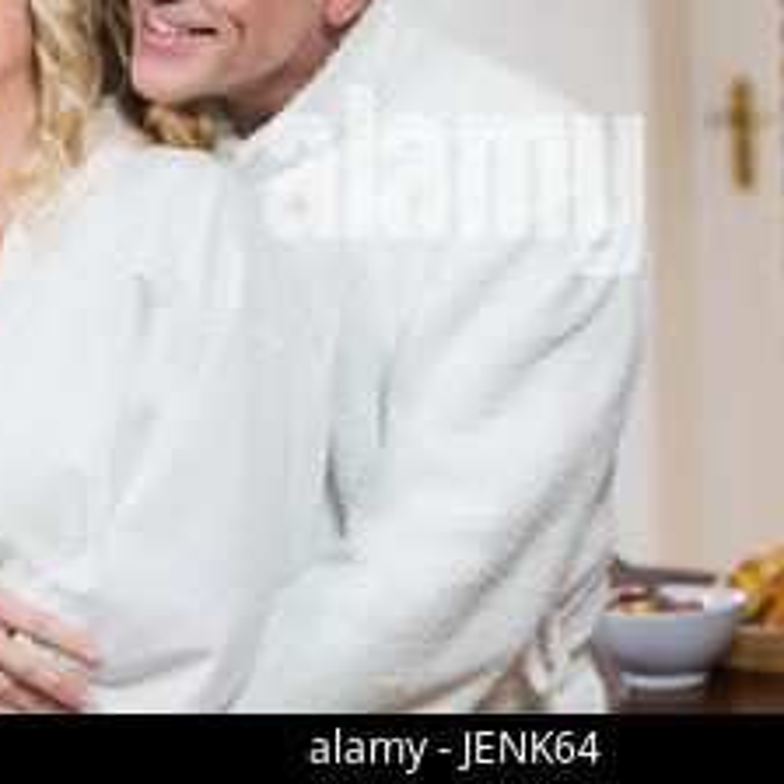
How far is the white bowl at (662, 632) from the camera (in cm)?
440.1
